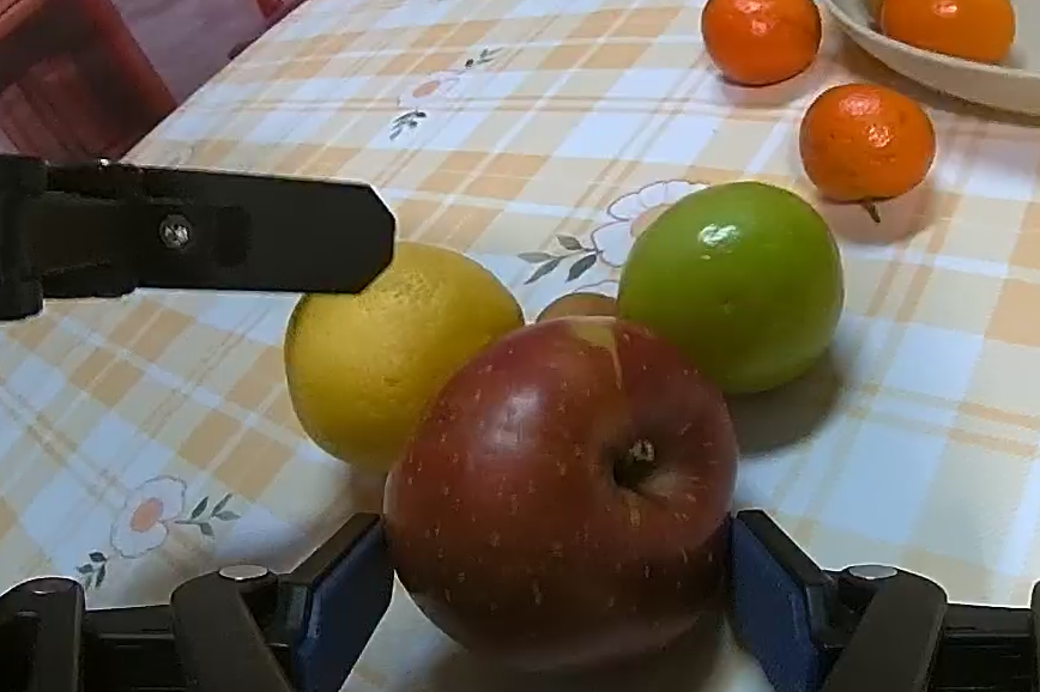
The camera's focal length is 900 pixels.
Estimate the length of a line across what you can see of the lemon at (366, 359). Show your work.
True size ≈ 5.4 cm
Edge pixels: (302, 429), (464, 256)
Apparent size = √((464 − 302)² + (429 − 256)²) = 237 px
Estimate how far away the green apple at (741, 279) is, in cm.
18.8
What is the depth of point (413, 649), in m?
0.183
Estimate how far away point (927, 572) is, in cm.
15.1
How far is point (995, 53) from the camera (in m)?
0.232
